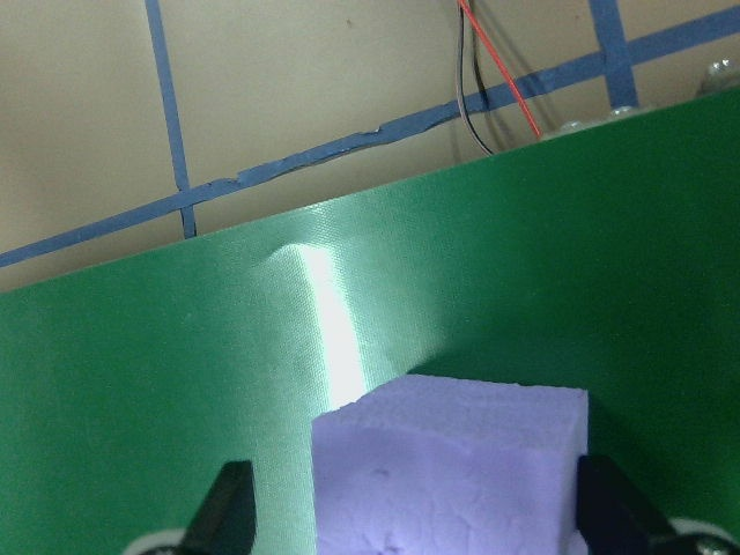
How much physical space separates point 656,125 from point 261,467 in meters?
0.182

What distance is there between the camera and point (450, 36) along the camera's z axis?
0.247m

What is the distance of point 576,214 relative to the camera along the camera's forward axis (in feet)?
0.520

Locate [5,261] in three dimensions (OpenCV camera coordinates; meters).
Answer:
(-0.280, -0.011, 0.404)

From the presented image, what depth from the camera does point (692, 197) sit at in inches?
5.77

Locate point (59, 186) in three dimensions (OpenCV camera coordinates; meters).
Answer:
(-0.221, -0.063, 0.374)

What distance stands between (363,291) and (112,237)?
0.775ft

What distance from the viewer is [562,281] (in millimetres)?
162

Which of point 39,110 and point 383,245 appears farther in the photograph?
point 39,110

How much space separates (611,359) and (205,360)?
155 mm

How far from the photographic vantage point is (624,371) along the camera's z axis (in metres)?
0.157

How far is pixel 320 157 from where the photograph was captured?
280 mm

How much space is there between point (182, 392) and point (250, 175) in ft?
0.422

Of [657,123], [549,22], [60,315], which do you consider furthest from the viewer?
[60,315]

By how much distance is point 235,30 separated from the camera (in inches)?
11.81

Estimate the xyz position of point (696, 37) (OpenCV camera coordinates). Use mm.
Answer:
(124, -92, 205)

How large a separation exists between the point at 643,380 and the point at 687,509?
0.038 meters

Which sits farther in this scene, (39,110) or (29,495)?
(39,110)

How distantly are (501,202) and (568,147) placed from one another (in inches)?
0.98

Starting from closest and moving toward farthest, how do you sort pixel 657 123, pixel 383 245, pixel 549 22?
pixel 657 123
pixel 383 245
pixel 549 22

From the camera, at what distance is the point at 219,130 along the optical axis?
0.309 meters

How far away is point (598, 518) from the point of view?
5.19 inches

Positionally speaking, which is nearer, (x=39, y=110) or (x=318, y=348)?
(x=318, y=348)
